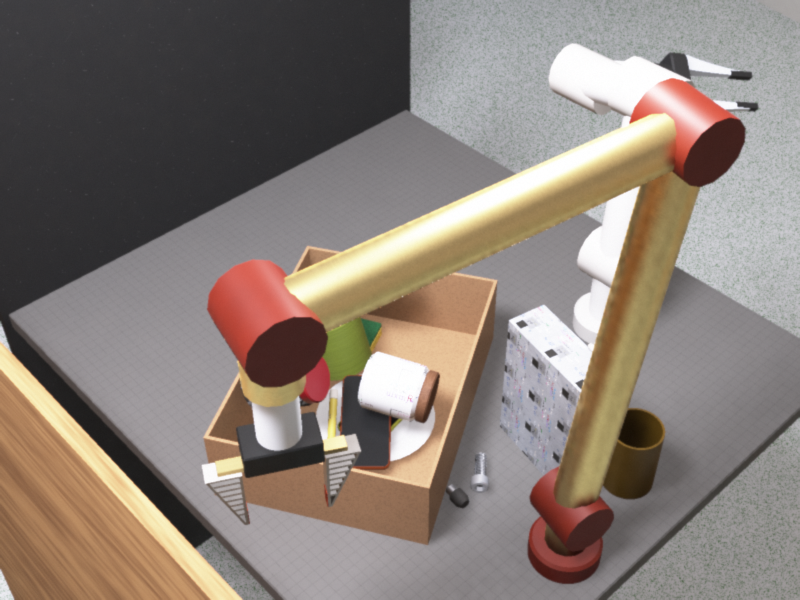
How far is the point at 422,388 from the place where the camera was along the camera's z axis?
1457 mm

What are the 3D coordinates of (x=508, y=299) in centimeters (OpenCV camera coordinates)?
(17.6, -0.1, 175.5)

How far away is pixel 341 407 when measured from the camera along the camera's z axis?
60.09 inches

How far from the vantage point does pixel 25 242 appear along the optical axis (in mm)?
1687

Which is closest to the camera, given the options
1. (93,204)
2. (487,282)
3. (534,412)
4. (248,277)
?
(248,277)

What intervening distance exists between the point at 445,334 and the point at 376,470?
0.944 ft

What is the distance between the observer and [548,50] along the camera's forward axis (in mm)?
4057

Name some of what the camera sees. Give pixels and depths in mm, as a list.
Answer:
- plug (457, 496): 1440 mm
- bolt (480, 474): 1461 mm

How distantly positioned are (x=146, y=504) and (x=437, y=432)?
1.951 ft

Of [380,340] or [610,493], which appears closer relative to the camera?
[610,493]

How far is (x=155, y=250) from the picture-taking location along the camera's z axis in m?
1.852

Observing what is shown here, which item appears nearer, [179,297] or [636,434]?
[636,434]

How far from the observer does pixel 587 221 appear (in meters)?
1.904

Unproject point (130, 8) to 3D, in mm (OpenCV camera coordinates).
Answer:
(-401, -434, 1607)

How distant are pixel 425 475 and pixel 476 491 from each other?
0.074 meters

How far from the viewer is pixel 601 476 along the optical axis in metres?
1.260

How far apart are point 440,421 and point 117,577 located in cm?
52.5

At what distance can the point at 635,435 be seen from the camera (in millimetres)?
1474
